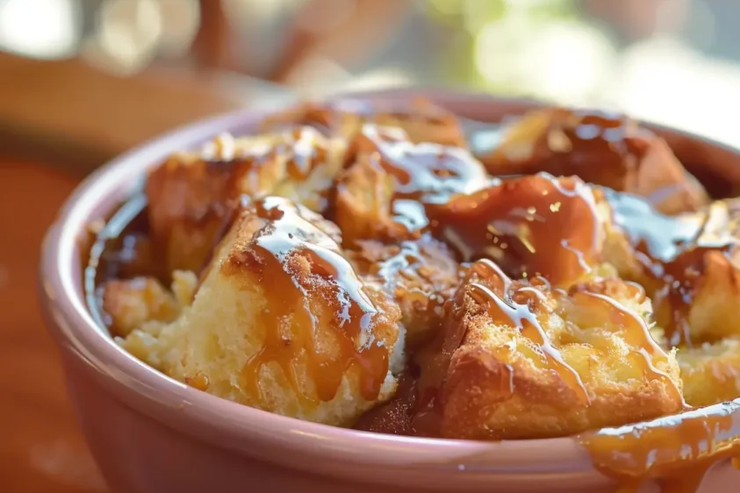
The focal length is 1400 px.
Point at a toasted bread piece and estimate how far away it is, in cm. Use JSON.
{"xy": [283, 324], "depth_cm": 24.0}
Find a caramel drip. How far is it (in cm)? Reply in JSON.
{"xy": [302, 283], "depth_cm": 24.1}
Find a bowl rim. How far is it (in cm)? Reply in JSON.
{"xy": [391, 447], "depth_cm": 21.7}
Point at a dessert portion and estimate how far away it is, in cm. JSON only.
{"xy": [463, 275], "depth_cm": 25.8}
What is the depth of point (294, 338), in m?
0.238
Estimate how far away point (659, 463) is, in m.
0.219
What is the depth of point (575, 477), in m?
0.216
